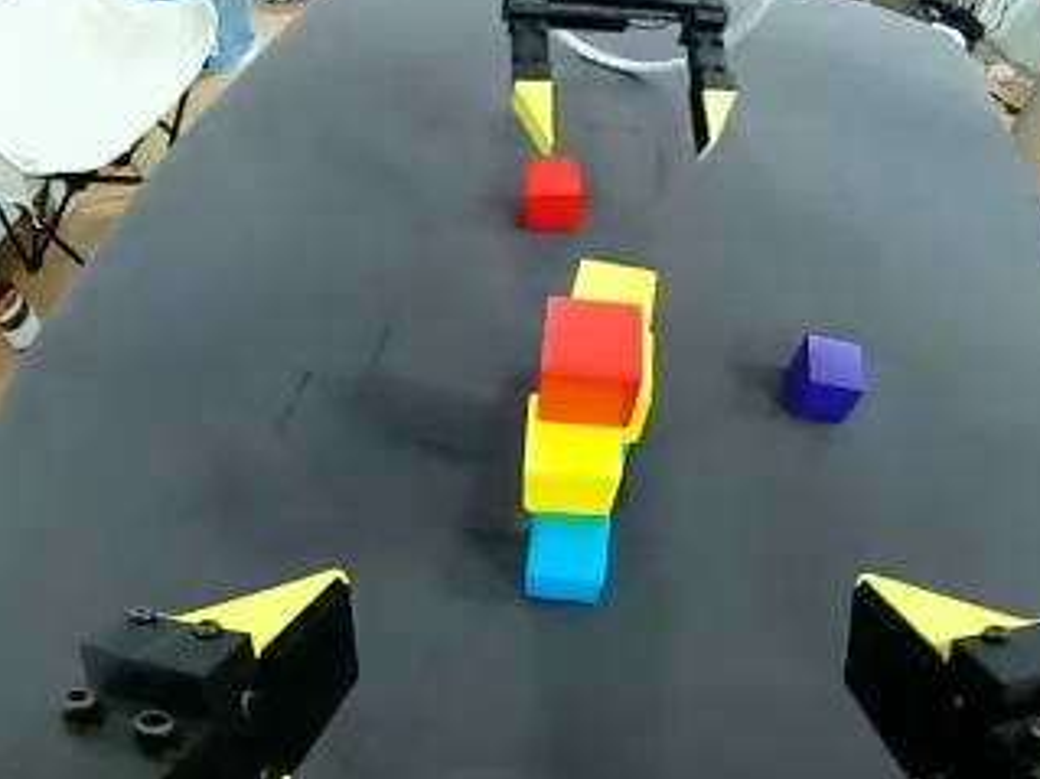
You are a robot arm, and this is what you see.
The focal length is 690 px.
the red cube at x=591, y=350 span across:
30 millimeters.
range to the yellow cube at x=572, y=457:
216 millimeters.
